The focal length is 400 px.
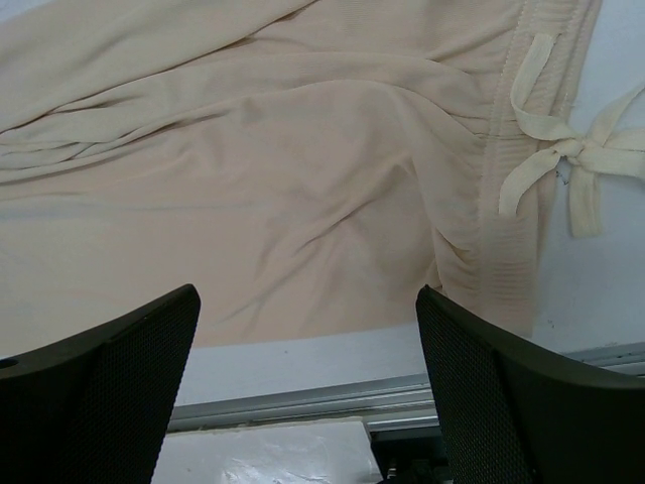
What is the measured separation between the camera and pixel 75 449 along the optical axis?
7.6 centimetres

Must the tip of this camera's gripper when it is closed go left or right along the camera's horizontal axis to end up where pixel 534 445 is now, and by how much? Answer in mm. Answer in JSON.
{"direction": "right", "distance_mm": 43}

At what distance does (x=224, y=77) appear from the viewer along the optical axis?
27.2 centimetres

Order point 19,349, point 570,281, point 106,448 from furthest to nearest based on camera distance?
point 19,349 > point 570,281 > point 106,448

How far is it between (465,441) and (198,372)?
0.332 metres

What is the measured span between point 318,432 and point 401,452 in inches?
2.96

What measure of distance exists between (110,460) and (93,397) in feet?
0.060

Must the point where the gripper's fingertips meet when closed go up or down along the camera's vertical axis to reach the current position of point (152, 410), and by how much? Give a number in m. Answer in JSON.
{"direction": "down", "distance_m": 0.029}

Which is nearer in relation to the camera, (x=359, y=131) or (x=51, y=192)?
(x=359, y=131)

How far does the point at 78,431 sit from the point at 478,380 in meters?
0.085

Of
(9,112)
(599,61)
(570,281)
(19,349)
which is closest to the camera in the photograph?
(599,61)

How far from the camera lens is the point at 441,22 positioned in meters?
0.232

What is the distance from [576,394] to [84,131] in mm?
360

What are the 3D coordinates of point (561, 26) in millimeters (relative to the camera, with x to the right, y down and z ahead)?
(134, -124, 218)

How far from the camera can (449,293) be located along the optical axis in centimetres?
25.3

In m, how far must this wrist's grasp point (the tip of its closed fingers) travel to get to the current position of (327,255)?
0.155

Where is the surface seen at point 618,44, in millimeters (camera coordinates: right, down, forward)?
(162, -111, 214)

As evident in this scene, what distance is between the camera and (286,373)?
1.159 feet

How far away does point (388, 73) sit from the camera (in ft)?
0.812

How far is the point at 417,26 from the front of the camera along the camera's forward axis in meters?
0.236

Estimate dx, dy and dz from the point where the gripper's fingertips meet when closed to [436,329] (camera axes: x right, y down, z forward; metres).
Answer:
(0.042, 0.009, -0.026)

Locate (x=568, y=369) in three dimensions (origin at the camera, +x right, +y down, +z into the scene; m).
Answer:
(0.046, 0.023, 0.073)

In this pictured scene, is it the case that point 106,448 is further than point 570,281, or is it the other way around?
point 570,281

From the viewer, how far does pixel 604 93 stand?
223 millimetres

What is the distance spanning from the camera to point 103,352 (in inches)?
3.34

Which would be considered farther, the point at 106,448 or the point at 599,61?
the point at 599,61

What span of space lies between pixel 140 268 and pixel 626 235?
375 mm
